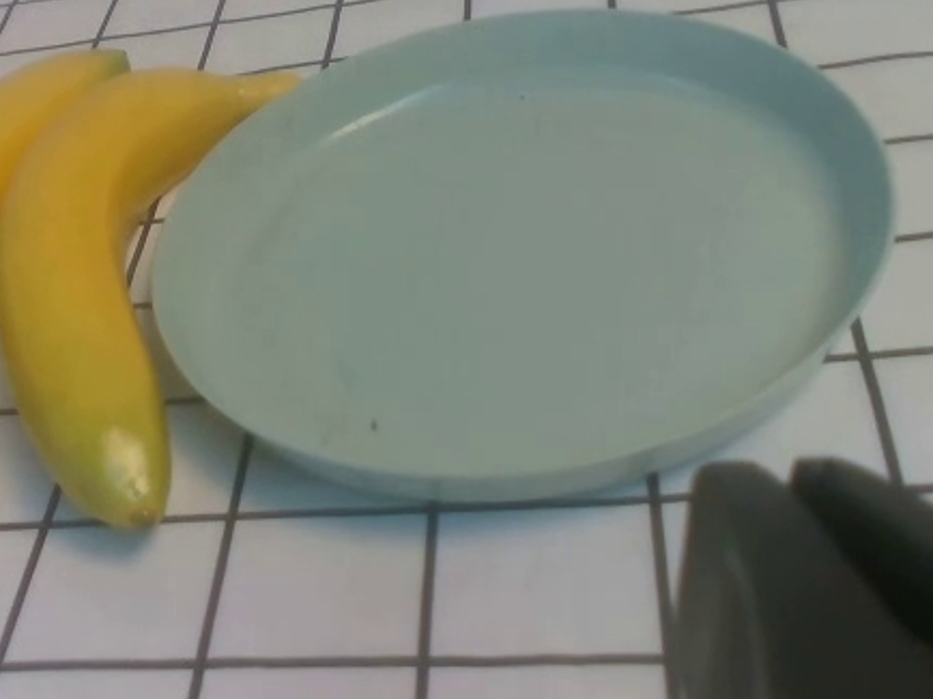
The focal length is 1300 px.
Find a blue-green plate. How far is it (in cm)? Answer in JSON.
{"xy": [527, 254], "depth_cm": 32.9}
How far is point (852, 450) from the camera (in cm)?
26.4
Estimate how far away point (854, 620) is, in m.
0.087
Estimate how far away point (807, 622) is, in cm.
8.6
